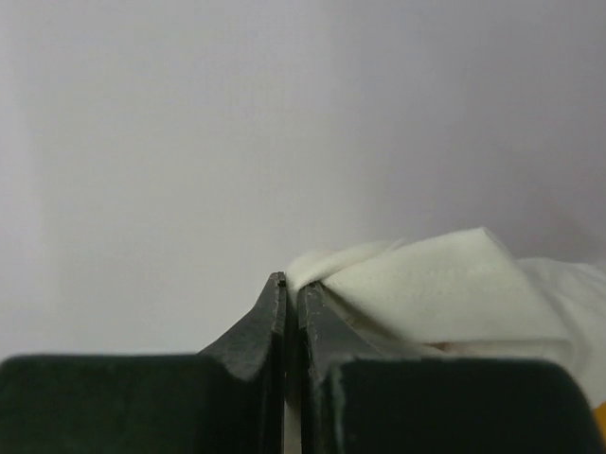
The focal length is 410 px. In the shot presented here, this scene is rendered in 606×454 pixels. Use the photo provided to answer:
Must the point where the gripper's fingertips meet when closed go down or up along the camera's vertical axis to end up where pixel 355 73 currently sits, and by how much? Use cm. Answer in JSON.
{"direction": "up", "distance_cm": 13.9}

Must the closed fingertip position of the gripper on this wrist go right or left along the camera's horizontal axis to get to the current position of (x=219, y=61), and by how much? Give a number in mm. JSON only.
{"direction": "left", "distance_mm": 60}

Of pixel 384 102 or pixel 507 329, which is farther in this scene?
pixel 384 102

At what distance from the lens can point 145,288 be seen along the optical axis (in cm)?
52.1

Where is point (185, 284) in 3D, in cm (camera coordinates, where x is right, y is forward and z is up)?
(-15.0, 51.6, -7.3)

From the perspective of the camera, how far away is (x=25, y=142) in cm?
35.4

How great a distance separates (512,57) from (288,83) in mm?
172

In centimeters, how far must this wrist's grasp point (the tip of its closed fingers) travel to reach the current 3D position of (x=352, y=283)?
2.9

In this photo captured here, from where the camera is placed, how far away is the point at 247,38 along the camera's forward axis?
0.29 meters

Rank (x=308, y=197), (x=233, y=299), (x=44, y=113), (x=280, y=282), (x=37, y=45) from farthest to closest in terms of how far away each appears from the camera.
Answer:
(x=233, y=299) → (x=308, y=197) → (x=44, y=113) → (x=37, y=45) → (x=280, y=282)

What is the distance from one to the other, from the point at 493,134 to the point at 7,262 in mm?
547

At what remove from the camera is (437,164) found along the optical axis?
0.39 metres

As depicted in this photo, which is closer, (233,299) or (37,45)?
(37,45)

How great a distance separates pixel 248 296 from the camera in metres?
0.54

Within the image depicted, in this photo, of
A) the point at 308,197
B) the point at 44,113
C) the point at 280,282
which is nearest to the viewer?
the point at 280,282

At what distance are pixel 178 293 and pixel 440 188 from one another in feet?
1.14

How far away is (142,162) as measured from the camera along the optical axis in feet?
1.23

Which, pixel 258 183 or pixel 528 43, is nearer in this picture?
pixel 528 43

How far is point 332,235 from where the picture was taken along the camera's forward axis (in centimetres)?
45.6

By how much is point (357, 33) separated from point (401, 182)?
0.15 meters

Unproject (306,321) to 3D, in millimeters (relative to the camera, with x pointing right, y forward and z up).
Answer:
(1, 95, -22)

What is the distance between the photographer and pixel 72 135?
0.35 m

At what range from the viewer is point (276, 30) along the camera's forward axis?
0.955 feet

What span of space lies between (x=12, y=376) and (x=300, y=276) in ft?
0.34

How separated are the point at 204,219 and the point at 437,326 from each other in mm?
338

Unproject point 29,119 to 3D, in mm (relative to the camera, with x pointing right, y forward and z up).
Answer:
(-229, 337, 90)

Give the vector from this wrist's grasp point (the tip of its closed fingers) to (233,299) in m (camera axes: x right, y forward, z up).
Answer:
(-0.090, 0.397, -0.077)
